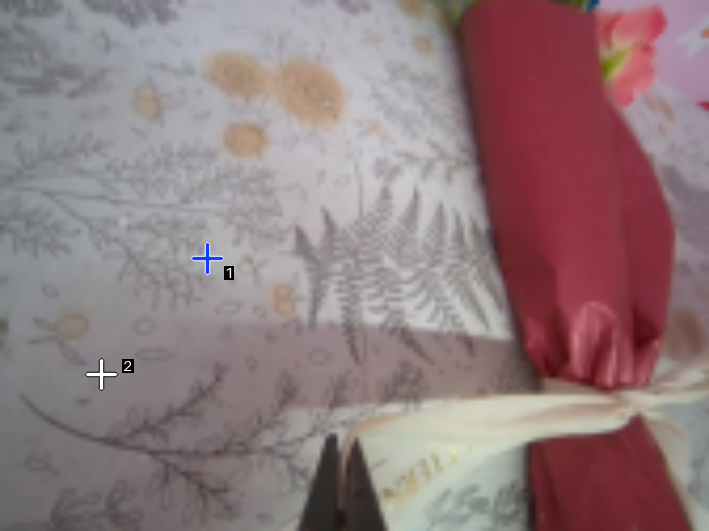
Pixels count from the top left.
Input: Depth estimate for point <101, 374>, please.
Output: 10.3 cm.
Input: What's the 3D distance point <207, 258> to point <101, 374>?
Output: 5.5 cm.
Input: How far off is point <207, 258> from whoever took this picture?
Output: 13.0 cm.
